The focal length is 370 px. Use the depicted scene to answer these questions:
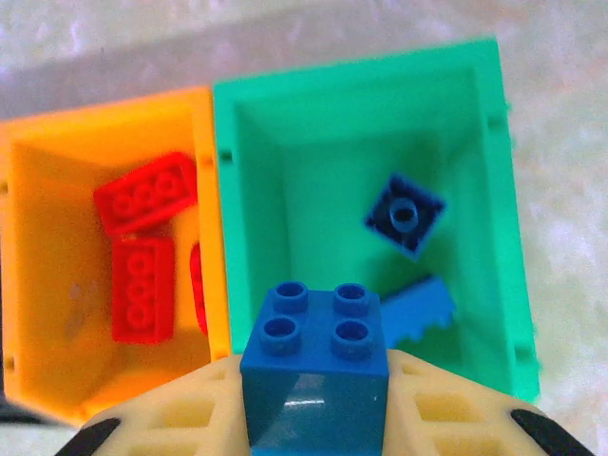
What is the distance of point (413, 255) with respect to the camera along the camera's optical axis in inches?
7.11

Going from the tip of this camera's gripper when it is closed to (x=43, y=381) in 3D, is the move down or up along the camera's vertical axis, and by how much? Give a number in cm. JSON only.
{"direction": "down", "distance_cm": 4.4}

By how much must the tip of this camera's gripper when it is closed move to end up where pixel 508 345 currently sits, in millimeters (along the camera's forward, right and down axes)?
(46, 75, 8)

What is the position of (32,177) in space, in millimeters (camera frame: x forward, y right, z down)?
(196, -147, -28)

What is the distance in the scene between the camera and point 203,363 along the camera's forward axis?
0.237m

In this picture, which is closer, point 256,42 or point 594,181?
point 594,181

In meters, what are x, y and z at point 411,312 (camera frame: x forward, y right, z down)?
(0.189, 0.054, 0.043)

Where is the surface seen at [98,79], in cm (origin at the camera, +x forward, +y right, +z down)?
(27.0, -15.3, -11.0)

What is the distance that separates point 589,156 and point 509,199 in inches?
4.21

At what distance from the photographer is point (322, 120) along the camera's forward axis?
0.194m

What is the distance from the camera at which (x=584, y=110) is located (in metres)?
0.206

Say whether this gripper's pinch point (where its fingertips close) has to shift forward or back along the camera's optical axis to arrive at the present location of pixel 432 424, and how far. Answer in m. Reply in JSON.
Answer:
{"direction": "back", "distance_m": 0.034}

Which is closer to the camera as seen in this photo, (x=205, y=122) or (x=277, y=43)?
(x=205, y=122)

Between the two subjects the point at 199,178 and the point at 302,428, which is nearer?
the point at 302,428

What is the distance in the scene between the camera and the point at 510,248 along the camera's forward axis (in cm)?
14.1

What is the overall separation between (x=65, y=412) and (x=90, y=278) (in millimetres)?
75

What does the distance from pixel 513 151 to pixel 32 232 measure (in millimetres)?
270

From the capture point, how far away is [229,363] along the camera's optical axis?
0.085 m

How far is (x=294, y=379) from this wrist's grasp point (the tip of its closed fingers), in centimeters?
2.0

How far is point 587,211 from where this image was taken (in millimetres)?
205

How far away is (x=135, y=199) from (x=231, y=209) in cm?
10.2

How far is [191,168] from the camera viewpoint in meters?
0.229

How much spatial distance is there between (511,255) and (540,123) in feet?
0.375

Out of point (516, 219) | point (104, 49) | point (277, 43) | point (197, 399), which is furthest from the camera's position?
point (104, 49)

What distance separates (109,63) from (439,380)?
300 mm

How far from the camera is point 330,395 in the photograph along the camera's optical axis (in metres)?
0.075

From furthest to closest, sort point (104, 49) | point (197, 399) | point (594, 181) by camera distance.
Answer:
1. point (104, 49)
2. point (594, 181)
3. point (197, 399)
